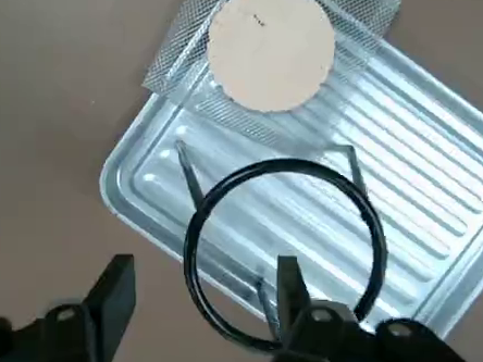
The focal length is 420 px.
How much reach is still needed along the approach axis to get level with the ribbed silver tray near (467, 186)?
Answer: 139 millimeters
Should the end effector go left or right so it's aligned with the ribbed silver tray near (467, 186)?
Answer: right
